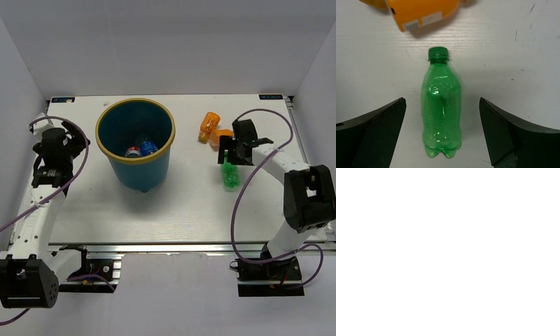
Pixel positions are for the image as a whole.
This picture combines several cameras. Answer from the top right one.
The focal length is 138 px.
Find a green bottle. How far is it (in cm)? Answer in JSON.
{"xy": [441, 88], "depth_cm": 20.0}
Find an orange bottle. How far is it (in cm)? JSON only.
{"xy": [423, 10], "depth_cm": 15.6}
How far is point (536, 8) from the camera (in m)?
0.206
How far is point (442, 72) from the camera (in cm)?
20.4
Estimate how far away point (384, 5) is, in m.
0.194
